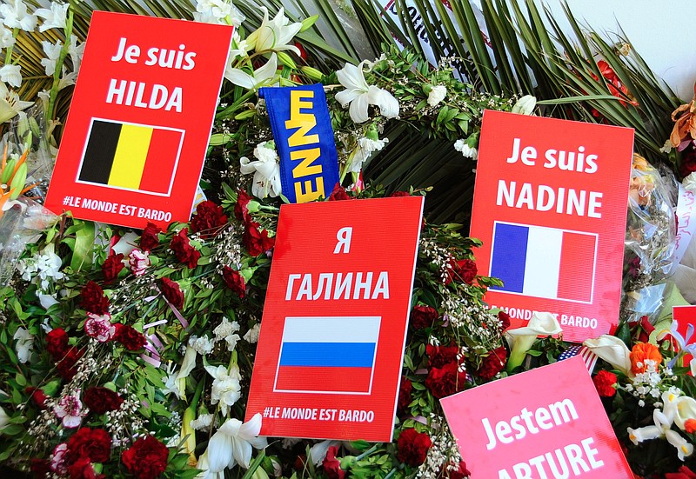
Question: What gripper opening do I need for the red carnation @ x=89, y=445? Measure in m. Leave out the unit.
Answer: 0.06

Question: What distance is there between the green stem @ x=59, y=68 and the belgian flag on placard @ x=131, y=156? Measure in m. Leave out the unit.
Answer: 0.30

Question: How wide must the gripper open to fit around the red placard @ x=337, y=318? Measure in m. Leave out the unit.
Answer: 0.23

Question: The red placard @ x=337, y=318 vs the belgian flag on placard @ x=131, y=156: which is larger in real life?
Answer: red placard

